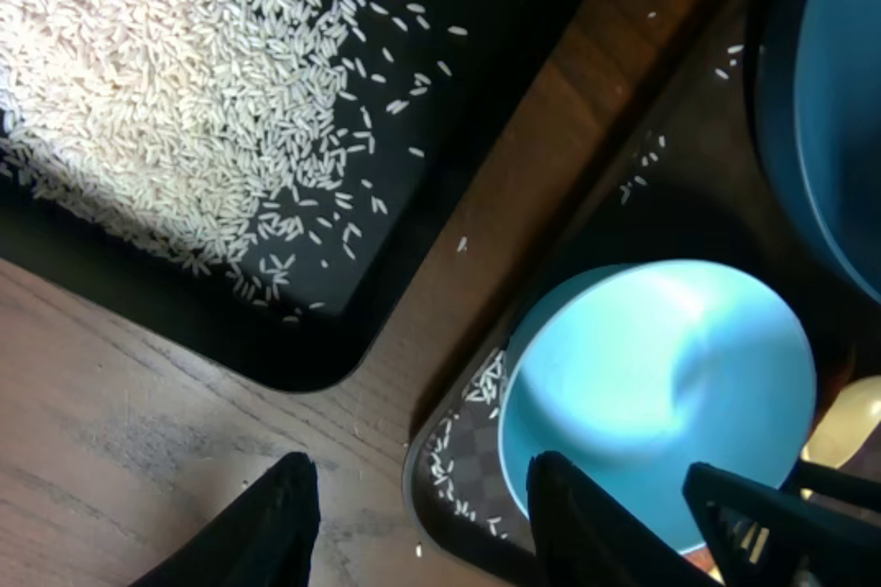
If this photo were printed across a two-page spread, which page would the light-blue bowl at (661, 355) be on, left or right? Right.
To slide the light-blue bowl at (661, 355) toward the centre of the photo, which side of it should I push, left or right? Right.
